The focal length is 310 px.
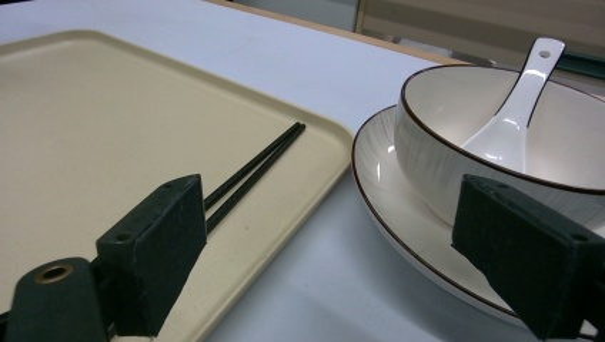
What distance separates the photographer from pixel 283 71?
1.103 feet

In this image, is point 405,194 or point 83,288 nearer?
point 83,288

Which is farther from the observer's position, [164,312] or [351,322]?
[351,322]

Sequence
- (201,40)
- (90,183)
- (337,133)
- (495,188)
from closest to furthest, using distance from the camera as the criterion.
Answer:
(495,188) < (90,183) < (337,133) < (201,40)

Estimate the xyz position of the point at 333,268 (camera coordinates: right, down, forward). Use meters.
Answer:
(0.016, 0.051, 0.160)

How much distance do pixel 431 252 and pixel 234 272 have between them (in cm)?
10.1

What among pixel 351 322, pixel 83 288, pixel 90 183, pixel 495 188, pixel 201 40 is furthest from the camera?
pixel 201 40

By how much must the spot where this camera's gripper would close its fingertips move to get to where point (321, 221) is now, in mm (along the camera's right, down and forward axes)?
(3, 24, 71)

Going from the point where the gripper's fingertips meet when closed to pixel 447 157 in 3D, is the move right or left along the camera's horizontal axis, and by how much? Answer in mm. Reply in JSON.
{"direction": "right", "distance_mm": 51}

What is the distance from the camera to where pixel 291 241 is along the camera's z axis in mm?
171

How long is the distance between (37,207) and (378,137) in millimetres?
211

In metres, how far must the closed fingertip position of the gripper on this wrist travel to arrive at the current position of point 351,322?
0.069

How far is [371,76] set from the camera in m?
0.340

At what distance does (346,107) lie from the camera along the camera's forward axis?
0.285 metres

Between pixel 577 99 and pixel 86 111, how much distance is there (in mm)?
342

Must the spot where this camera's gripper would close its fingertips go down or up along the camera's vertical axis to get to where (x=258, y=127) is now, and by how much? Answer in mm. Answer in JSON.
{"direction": "up", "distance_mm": 41}

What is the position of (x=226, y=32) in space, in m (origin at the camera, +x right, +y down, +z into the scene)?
(-0.104, -0.190, 0.423)

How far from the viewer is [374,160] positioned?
20.2 centimetres

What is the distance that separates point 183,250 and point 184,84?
0.830ft

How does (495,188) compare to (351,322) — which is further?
(351,322)

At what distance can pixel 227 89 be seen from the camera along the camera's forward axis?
0.286 meters

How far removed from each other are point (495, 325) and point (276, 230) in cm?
11.4

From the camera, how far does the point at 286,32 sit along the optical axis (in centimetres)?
43.8

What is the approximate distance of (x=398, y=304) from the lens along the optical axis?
0.146 metres

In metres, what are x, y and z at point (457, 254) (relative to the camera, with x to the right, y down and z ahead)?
(0.082, 0.044, 0.163)

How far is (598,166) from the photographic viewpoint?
16.3 centimetres

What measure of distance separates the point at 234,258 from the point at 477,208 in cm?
11.5
